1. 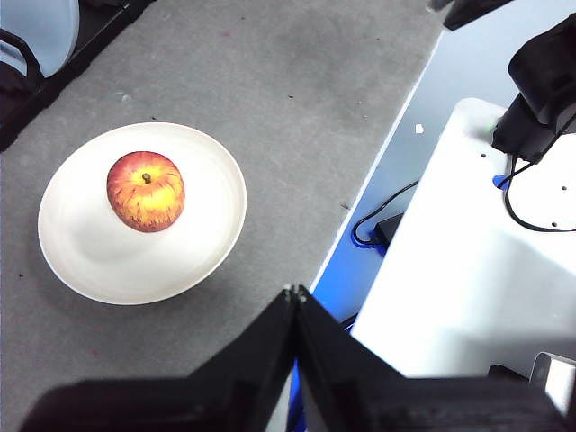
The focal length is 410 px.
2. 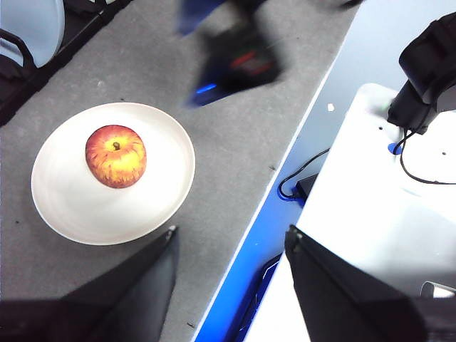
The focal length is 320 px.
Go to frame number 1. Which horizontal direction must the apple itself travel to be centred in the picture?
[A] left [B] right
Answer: B
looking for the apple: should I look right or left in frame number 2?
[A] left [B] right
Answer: A
